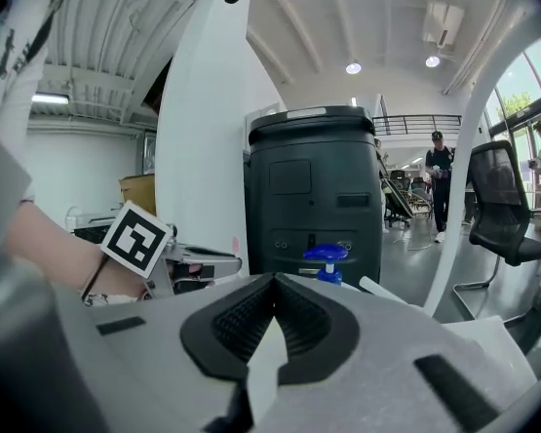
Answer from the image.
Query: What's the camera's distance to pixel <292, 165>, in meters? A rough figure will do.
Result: 0.51 m.
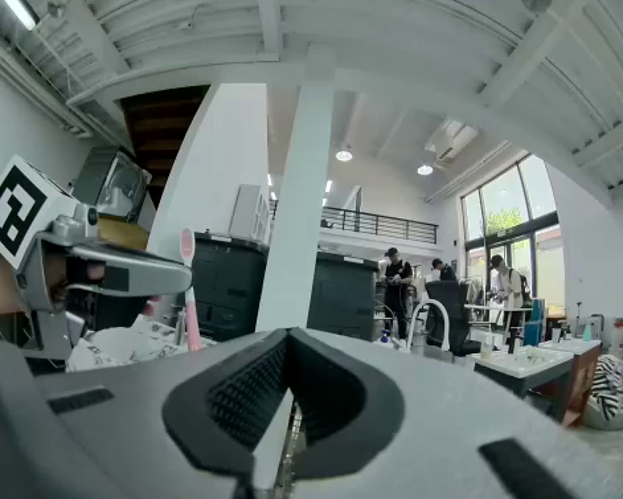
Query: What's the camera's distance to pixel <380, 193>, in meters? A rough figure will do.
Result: 7.12 m.
